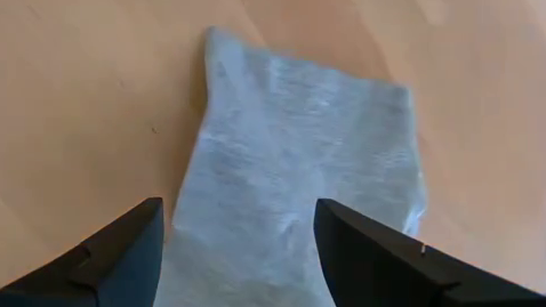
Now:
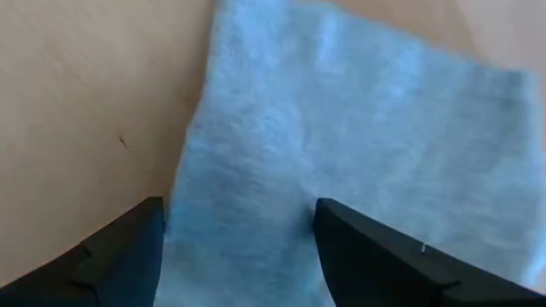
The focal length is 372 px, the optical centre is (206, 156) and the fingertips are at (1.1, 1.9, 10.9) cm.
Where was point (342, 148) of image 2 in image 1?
[292, 142]
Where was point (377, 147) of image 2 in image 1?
[311, 141]
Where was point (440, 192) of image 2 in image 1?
[352, 169]
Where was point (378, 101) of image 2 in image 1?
[310, 110]
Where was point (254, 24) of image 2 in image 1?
[229, 64]
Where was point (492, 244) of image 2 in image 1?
[386, 201]
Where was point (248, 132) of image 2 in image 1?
[237, 129]
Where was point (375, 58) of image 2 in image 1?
[306, 82]
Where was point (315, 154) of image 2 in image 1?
[278, 145]
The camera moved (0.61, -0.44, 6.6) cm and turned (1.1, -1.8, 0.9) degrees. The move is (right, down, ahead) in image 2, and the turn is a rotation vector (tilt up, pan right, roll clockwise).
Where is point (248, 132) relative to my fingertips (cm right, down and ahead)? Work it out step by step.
Match in image 1: (237, 129)
Lens distortion: small
Corrected for the turn = (237, 129) rotated by (-1.1, 1.8, -0.9) degrees = (248, 136)
Disparity in y = 136 − 132 = 4 px, too small to triangulate
Depth ≈ 11.1 cm
Right of the camera = (x − centre x) × depth / focal length = (248 − 206) × 11.1 / 372 = 1.3 cm
Down from the camera = (y − centre y) × depth / focal length = (132 − 156) × 11.1 / 372 = -0.7 cm
From the fingertips = (right, down, depth) − fingertips = (1.3, -0.7, 11.1) − (1.1, 1.9, 10.9) = (0.2, -2.6, 0.2) cm
Between the fingers? no
